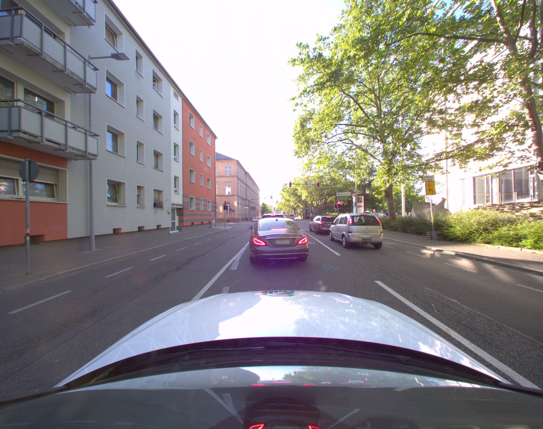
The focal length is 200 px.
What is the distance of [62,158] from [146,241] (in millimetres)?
5848

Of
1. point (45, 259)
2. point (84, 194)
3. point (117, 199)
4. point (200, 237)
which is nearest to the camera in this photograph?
point (45, 259)

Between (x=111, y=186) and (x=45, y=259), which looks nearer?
(x=45, y=259)

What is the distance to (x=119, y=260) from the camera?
786cm

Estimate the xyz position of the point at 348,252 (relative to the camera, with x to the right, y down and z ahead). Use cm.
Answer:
(289, 154, 801)

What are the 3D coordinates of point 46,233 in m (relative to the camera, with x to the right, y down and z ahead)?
(-8.40, 0.72, 7.47)

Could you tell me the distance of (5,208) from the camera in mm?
6362

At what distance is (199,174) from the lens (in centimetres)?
2240

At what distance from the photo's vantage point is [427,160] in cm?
1465

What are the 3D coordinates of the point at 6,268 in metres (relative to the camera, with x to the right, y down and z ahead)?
(-8.07, 1.64, 6.10)

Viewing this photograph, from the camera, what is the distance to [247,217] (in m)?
57.0

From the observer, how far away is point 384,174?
14999 mm

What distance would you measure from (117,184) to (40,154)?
4.13m

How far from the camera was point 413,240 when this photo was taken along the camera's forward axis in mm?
11178

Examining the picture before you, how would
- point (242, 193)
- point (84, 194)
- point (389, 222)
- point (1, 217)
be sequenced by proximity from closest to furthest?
point (1, 217)
point (84, 194)
point (389, 222)
point (242, 193)

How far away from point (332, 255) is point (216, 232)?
1496 centimetres

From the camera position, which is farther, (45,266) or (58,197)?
(58,197)

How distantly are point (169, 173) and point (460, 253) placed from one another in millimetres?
18078

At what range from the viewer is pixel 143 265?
262 inches

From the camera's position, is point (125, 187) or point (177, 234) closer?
point (125, 187)

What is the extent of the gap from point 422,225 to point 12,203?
1838 centimetres

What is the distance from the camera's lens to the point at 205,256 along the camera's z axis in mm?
7976

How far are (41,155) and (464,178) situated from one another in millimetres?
34856
